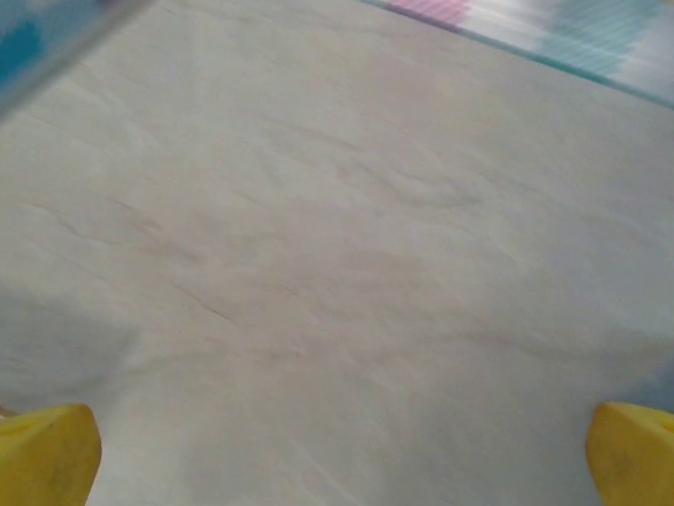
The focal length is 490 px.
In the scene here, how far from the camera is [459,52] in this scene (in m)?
0.476

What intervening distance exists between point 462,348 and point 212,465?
0.482ft

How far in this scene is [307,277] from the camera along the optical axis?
288mm

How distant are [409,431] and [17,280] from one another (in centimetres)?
21.8

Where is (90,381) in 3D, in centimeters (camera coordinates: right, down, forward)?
(-11.7, 6.2, 23.0)

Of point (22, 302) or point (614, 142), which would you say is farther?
point (614, 142)

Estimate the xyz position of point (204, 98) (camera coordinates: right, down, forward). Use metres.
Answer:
(-0.101, -0.118, 0.366)

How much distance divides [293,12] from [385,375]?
36.7cm

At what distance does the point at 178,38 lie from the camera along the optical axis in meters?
0.404

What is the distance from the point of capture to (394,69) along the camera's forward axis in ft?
1.431

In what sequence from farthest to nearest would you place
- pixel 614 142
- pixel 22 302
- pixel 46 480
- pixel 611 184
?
pixel 614 142 → pixel 611 184 → pixel 22 302 → pixel 46 480

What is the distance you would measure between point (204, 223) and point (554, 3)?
0.430m

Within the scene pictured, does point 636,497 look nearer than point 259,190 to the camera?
Yes

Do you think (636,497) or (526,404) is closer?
(636,497)

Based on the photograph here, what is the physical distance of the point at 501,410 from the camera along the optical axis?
260mm

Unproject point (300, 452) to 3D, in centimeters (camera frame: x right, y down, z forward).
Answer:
(-1.7, 9.4, 22.9)

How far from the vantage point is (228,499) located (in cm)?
21.2

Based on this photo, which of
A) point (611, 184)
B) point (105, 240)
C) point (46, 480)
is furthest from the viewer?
point (611, 184)

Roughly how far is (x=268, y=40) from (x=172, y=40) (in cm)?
8.2

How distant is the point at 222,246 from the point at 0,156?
5.99 inches

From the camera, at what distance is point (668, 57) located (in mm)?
495

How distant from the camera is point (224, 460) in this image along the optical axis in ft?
0.725

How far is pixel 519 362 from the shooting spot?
0.918ft
